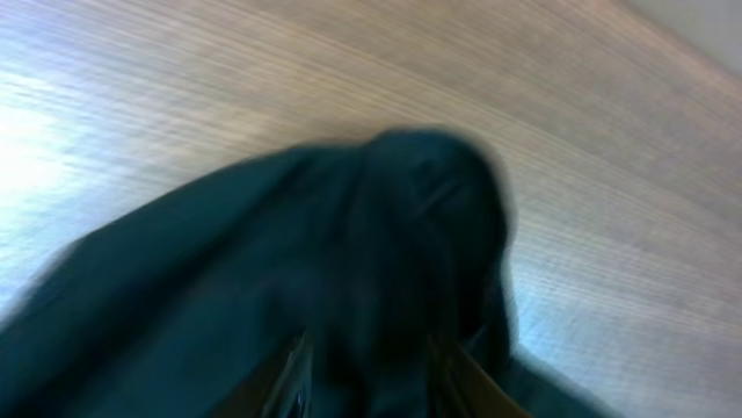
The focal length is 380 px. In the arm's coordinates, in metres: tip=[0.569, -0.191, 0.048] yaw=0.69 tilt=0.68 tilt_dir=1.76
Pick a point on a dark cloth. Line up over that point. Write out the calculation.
Dark cloth: pixel (339, 242)
Going straight down, the gripper lands at: (320, 315)
Gap right in the picture ≈ 0.006 m
Gap up in the picture ≈ 0.028 m
Picture right, in the arm's axes = (cos(yaw), sin(yaw)) = (cos(0.69), sin(0.69)) = (0.771, 0.637)
Picture up, in the arm's axes = (-sin(yaw), cos(yaw)) = (-0.637, 0.771)
Move = gap right × picture right + gap up × picture up = 0.006 × (0.771, 0.637) + 0.028 × (-0.637, 0.771) = (-0.013, 0.025) m
New position = tip + move = (0.569, -0.191) + (-0.013, 0.025) = (0.556, -0.166) m
Length of the move = √((-0.013)² + 0.025²) = 0.028 m
Lined up before the move (within 0.02 m)? 0.028 ≥ 0.02, so no
